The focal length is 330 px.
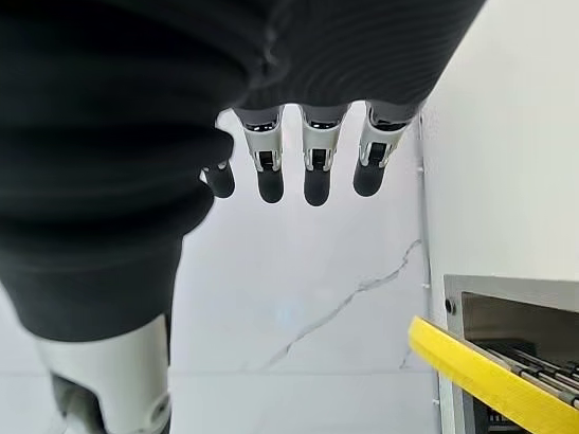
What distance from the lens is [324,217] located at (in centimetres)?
64.0

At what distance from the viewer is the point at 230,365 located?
0.64m

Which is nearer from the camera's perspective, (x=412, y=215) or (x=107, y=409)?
(x=107, y=409)

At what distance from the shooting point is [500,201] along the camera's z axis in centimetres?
33.4

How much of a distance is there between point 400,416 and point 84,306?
666mm

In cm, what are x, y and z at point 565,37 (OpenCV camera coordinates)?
(18.8, -12.2, 23.4)

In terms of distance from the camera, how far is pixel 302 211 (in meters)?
0.65

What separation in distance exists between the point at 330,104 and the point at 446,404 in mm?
617

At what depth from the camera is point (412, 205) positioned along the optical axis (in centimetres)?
61.6

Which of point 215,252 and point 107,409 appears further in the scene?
point 215,252

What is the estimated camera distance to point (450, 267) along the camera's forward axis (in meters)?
0.49

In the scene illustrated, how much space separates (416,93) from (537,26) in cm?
26.2

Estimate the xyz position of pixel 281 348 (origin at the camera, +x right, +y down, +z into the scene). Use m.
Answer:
(-0.016, 0.254, 0.624)

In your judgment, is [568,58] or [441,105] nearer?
[568,58]

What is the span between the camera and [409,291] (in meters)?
0.60

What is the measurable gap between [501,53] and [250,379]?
62.1 cm

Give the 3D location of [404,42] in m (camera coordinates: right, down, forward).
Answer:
(0.024, -0.035, 0.071)

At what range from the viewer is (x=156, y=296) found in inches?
2.73

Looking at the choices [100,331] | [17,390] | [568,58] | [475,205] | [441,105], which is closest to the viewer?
[100,331]

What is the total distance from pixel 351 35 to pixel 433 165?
1.842 feet

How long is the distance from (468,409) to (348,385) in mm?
226

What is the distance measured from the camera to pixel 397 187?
2.046ft

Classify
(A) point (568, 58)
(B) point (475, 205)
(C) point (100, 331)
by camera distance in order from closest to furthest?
(C) point (100, 331), (A) point (568, 58), (B) point (475, 205)
